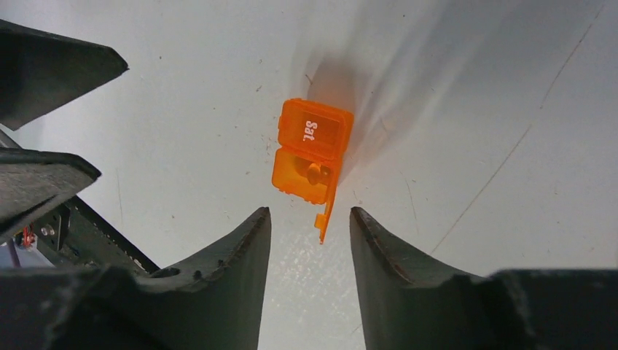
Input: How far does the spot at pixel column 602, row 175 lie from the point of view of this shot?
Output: ~14.9 cm
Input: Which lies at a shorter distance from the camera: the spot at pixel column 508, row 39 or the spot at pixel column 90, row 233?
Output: the spot at pixel column 508, row 39
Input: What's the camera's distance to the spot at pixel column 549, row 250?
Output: ~16.7 cm
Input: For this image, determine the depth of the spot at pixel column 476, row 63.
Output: ~15.6 cm
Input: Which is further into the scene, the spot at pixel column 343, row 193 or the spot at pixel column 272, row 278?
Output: the spot at pixel column 272, row 278
